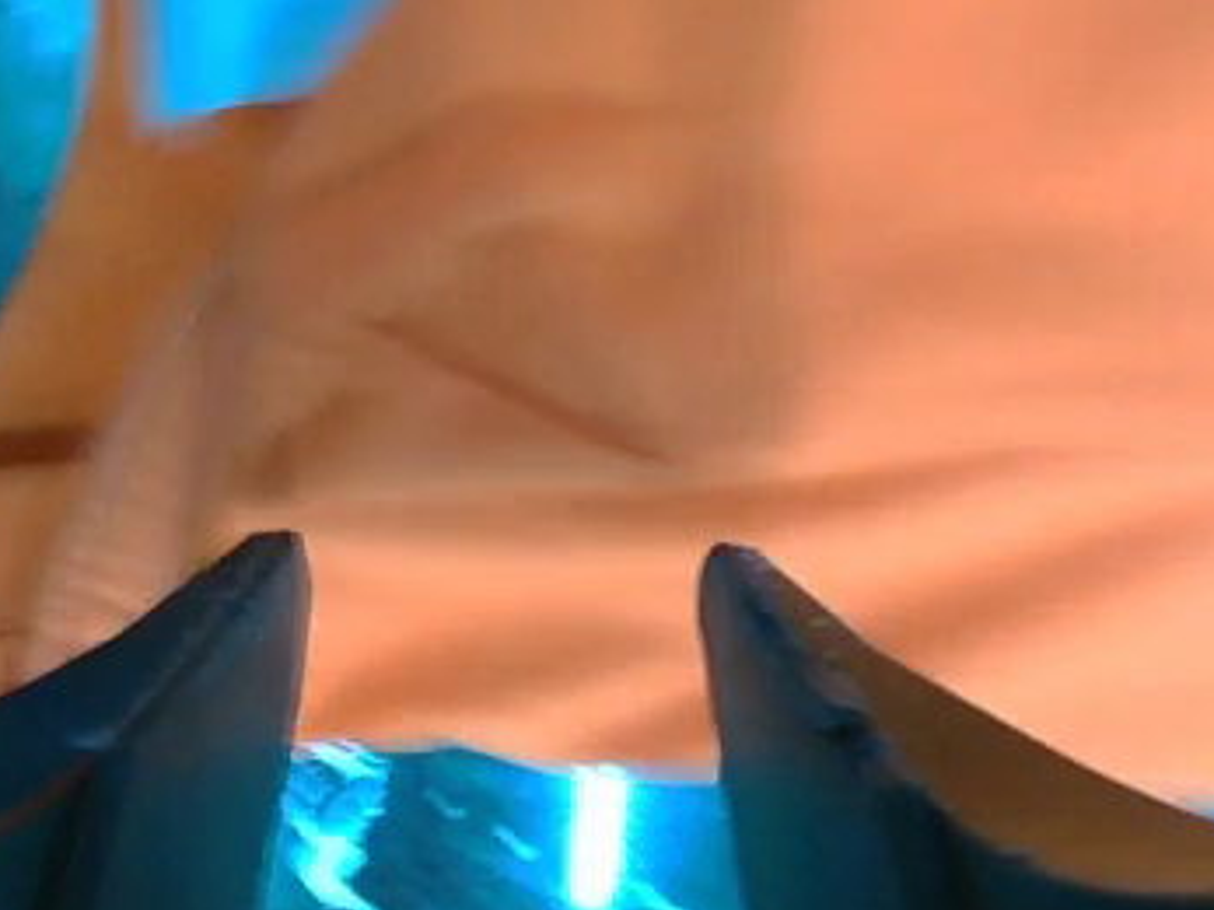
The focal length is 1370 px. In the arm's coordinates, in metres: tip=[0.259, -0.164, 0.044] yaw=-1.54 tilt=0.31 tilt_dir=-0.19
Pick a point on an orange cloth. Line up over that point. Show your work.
Orange cloth: at (984, 117)
Spot straight below the gripper: (494, 490)
Error right in the picture ≈ 0.049 m
Error up in the picture ≈ 0.049 m
Picture right, in the arm's axes = (cos(yaw), sin(yaw)) = (cos(-1.54), sin(-1.54)) = (0.031, -1.000)
Picture up, in the arm's axes = (-sin(yaw), cos(yaw)) = (1.000, 0.031)
Move = error right × picture right + error up × picture up = 0.049 × (0.031, -1.000) + 0.049 × (1.000, 0.031) = (0.051, -0.047) m
New position = tip + move = (0.259, -0.164) + (0.051, -0.047) = (0.310, -0.211) m
Length of the move = √(0.051² + (-0.047)²) = 0.069 m
Already lined up (within 0.02 m)? 0.069 ≥ 0.02, so no
